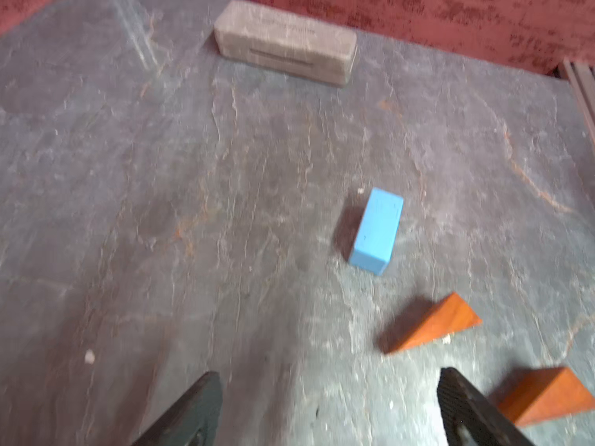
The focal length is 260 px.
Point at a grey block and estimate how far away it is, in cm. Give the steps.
Pixel: (271, 38)
Edge pixels: (214, 23), (353, 59)
Span in pixels = √((353 - 214)² + (59 - 23)²) = 144 px
Real span ≈ 16.1 cm
Distance from the camera = focal length · real span / span in pixels = 260 · 16.1 / 144 = 29.1 cm
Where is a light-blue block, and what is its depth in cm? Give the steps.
Pixel: (376, 235)
Edge pixels: (366, 269), (391, 193)
Span in pixels = √((391 - 366)² + (269 - 193)²) = 80 px
Real span ≈ 6.3 cm
Distance from the camera = focal length · real span / span in pixels = 260 · 6.3 / 80 = 20.5 cm
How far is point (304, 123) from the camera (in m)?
0.29
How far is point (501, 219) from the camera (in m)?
0.26
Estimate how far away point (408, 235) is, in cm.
24.0
